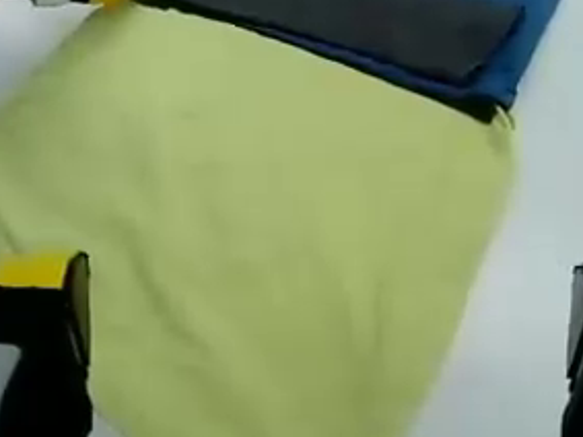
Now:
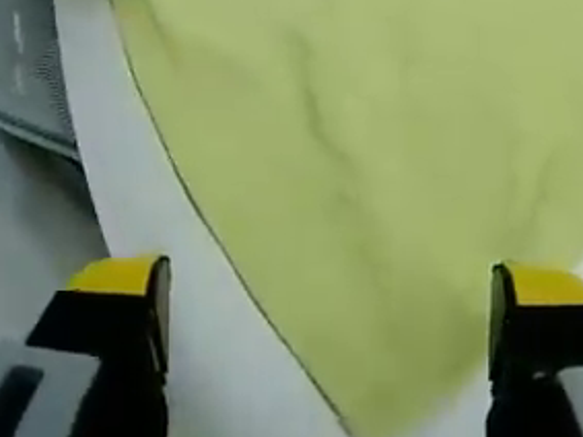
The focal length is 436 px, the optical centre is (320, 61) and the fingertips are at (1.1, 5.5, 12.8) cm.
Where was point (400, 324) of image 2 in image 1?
out of view
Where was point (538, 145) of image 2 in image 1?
[365, 275]
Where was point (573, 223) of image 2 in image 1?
[419, 340]
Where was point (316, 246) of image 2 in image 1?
[194, 421]
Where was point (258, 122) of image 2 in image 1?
[114, 318]
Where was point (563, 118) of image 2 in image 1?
[383, 245]
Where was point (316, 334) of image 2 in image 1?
out of view
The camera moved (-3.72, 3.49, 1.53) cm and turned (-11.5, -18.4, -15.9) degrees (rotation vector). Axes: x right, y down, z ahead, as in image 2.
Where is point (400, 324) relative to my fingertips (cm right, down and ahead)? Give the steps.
Same point in image 1: out of view, so can't triangulate
Estimated depth ≈ 13.1 cm
Right of the camera ≈ 2.8 cm
Down from the camera ≈ 9.3 cm
Offset = (right, down, depth) - fingertips = (2.8, 9.3, 13.1) - (1.1, 5.5, 12.8) = (1.7, 3.8, 0.3) cm
Would closing now pinch that exact spot? no
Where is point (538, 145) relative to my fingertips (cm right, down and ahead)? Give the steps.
Same point in image 1: (365, 275)
Lens distortion: too large to triangulate
Estimated depth ≈ 16.3 cm
Right of the camera ≈ 9.1 cm
Down from the camera ≈ 3.5 cm
Offset = (right, down, depth) - fingertips = (9.1, 3.5, 16.3) - (1.1, 5.5, 12.8) = (8.0, -2.0, 3.5) cm
Would closing now pinch that exact spot? no
